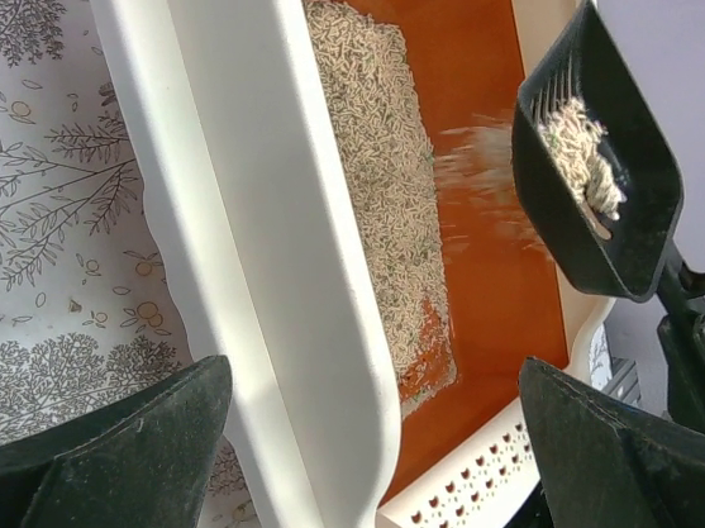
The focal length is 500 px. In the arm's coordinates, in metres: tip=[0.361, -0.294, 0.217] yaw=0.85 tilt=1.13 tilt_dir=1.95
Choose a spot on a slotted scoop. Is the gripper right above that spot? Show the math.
Slotted scoop: pixel (636, 256)
Where the gripper would land: (248, 359)
Gap right in the picture ≈ 0.148 m
Gap up in the picture ≈ 0.049 m
Picture right, in the arm's axes = (cos(yaw), sin(yaw)) = (cos(0.85), sin(0.85)) = (0.660, 0.751)
Picture up, in the arm's axes = (-sin(yaw), cos(yaw)) = (-0.751, 0.660)
Move = gap right × picture right + gap up × picture up = 0.148 × (0.660, 0.751) + 0.049 × (-0.751, 0.660) = (0.061, 0.143) m
Target = tip + move = (0.361, -0.294) + (0.061, 0.143) = (0.422, -0.151) m
Distance to move = √(0.061² + 0.143²) = 0.155 m
Lined up (within 0.02 m)? 0.155 ≥ 0.02, so no
